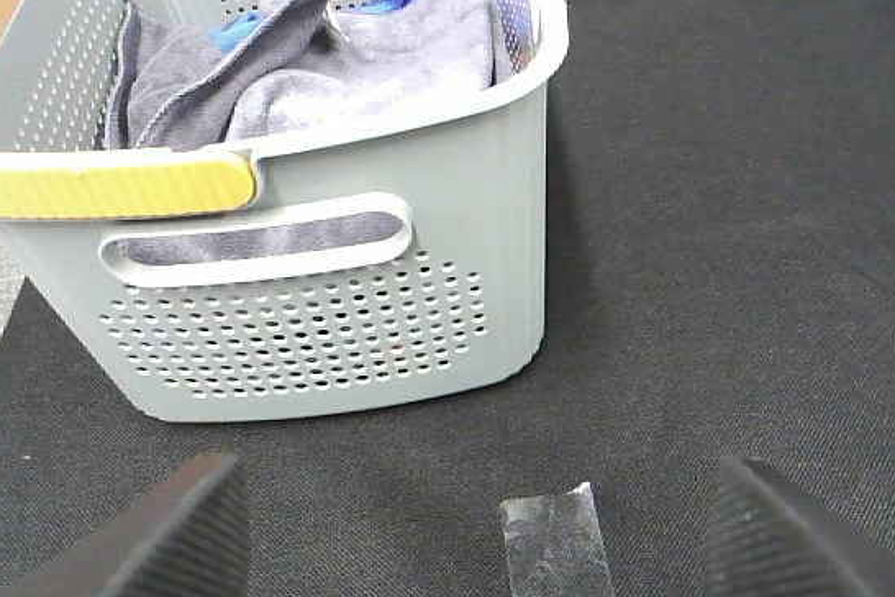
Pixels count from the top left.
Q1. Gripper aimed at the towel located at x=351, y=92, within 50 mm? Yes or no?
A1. No.

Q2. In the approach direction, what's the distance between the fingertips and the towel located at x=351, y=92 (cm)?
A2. 36.8 cm.

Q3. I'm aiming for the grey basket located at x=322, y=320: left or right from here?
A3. Left.

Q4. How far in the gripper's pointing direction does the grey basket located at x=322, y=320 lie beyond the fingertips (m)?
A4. 0.239 m.

